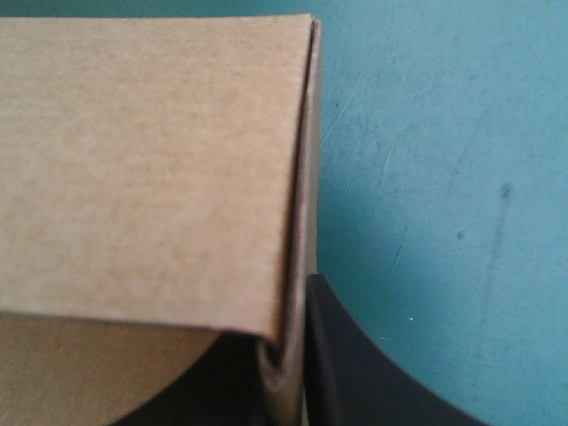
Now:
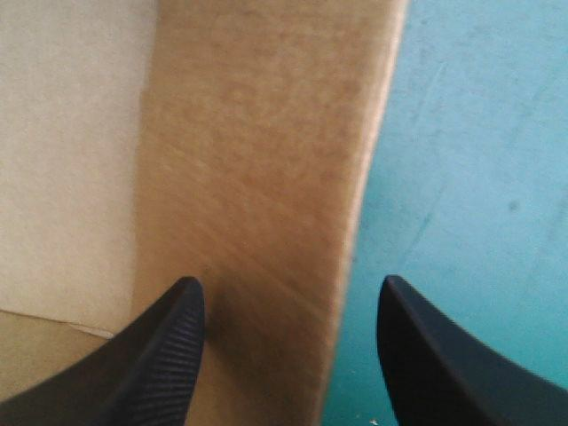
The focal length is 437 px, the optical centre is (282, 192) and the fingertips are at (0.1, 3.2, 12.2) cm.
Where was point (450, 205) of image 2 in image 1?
[413, 238]
